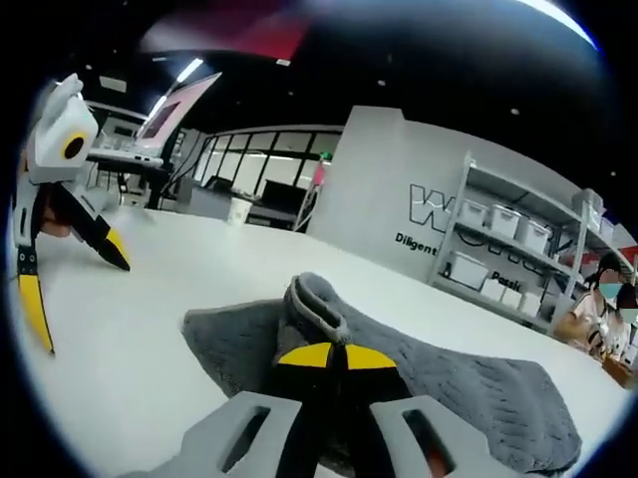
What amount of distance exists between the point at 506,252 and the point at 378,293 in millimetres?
2391

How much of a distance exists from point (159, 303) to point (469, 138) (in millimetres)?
3077

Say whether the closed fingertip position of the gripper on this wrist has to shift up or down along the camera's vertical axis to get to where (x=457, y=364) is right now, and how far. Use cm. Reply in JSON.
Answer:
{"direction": "down", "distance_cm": 5.8}

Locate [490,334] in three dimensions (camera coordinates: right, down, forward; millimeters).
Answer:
(389, 210, 373)

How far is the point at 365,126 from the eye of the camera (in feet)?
8.536

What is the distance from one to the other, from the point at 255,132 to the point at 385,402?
227.60 inches

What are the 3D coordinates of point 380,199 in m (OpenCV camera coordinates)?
(0.618, -0.608, 2.559)

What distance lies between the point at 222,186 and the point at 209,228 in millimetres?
2845

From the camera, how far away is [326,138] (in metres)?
3.604

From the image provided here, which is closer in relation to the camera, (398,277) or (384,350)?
(384,350)

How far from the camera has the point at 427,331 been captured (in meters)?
0.307

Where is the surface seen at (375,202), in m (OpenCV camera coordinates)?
(0.556, -0.571, 2.579)

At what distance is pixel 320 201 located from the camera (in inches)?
112.55

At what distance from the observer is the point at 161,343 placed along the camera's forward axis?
10.6 cm

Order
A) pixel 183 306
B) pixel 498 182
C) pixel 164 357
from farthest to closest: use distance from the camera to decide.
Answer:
pixel 498 182 > pixel 183 306 > pixel 164 357

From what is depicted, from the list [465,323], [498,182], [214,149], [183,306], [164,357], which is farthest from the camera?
[214,149]

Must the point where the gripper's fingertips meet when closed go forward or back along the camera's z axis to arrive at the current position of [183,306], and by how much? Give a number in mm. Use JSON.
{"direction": "forward", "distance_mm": 34}

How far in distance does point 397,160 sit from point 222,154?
5147 mm

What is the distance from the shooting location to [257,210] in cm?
229.7

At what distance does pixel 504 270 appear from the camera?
1838 millimetres

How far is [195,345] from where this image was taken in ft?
0.377

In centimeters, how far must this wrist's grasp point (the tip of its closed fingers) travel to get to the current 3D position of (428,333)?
24.2

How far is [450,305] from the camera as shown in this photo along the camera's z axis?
1.801 feet

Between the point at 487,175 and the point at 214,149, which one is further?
the point at 214,149

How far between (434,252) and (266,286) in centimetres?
237.1

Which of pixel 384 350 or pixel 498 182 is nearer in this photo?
pixel 384 350

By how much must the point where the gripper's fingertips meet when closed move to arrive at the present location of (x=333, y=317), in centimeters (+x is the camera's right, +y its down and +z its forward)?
(-1.0, -1.0, 0.7)
